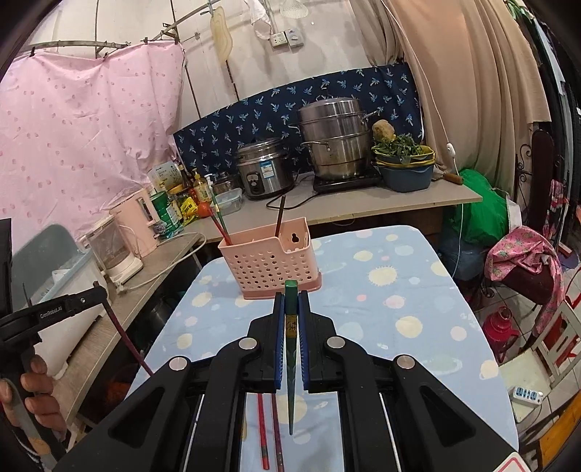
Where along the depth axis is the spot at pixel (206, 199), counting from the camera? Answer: 1.169 m.
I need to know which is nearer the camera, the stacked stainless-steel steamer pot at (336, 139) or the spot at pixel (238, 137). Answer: The stacked stainless-steel steamer pot at (336, 139), by the look of it.
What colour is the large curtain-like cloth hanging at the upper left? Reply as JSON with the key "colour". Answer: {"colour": "pink"}
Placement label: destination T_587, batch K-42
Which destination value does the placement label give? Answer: T_587
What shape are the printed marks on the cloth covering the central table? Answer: Round spots
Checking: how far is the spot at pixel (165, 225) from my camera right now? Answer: Its depth is about 0.904 m.
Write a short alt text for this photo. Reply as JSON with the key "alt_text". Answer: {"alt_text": "A cluttered room with cooking pots and appliances on a counter, hanging fabric, and a table in the middle"}
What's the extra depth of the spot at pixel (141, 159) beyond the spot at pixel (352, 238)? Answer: 0.360 m, approximately.
